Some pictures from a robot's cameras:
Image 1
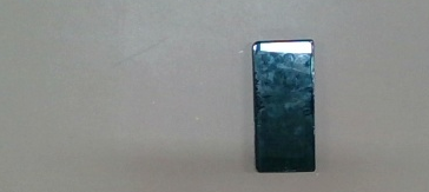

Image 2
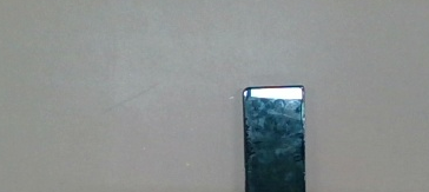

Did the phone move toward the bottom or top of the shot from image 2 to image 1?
top
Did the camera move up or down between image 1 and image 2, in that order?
up
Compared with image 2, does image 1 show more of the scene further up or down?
down
